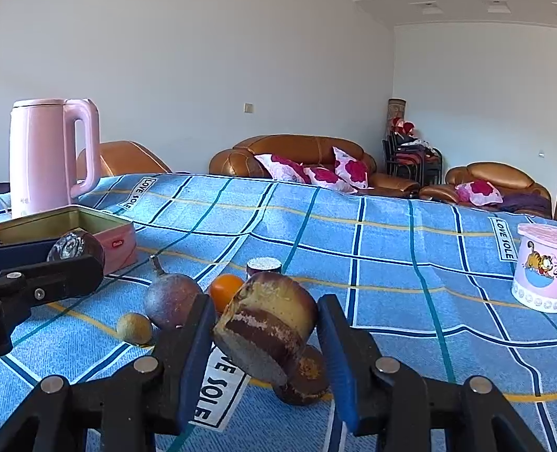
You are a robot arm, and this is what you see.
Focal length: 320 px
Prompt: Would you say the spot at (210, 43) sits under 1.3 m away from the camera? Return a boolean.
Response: False

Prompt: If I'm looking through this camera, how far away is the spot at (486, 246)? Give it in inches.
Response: 15.6 in.

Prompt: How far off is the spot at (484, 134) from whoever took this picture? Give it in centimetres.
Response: 339.5 cm.

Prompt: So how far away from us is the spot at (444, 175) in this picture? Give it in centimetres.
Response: 380.9 cm.

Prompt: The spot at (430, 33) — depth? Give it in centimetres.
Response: 362.8 cm.

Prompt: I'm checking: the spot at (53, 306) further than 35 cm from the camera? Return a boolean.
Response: False

